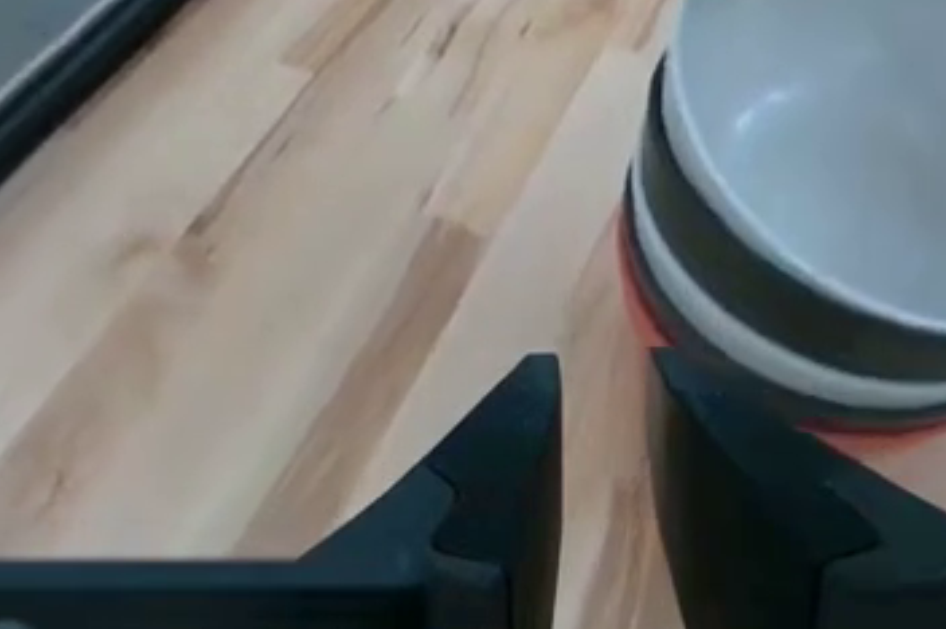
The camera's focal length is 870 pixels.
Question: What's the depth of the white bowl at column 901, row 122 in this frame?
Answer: About 30.7 cm

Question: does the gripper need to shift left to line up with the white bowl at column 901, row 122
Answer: No

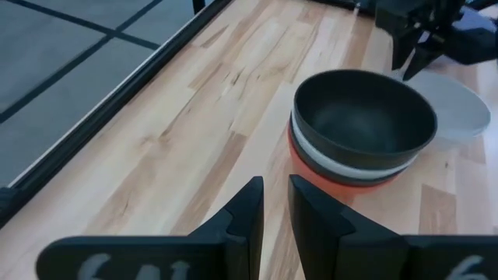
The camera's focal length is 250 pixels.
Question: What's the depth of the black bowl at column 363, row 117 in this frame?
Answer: About 33.7 cm

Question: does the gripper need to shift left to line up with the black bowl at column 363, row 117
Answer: No

